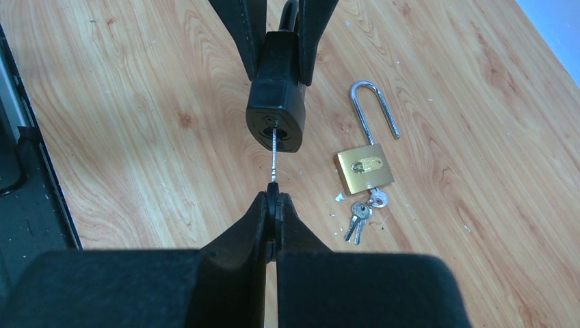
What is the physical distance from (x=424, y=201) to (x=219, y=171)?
0.228m

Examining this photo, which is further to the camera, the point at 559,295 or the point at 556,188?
the point at 556,188

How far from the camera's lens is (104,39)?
0.291 meters

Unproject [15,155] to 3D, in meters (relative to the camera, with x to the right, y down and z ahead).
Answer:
(-0.221, -0.006, 0.237)

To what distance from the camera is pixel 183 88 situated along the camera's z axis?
0.297m

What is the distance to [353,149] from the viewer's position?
1.013 ft

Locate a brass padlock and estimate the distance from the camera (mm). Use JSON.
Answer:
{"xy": [364, 169], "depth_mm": 304}

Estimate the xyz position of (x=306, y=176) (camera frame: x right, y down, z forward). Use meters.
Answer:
(0.019, 0.015, 0.303)

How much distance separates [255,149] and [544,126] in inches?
16.86

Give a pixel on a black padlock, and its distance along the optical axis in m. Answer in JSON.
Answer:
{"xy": [277, 116], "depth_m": 0.141}

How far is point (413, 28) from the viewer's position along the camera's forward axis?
1.360 ft

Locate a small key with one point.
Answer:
(273, 156)

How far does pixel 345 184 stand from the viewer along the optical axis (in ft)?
0.997

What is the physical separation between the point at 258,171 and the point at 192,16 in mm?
192

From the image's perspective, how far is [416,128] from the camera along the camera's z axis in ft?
1.183

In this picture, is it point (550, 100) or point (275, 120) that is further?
point (550, 100)

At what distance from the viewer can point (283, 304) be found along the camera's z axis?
0.030 metres

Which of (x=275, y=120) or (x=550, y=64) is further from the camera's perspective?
(x=550, y=64)

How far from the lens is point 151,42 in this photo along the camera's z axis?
0.996 ft

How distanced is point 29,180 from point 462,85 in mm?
498
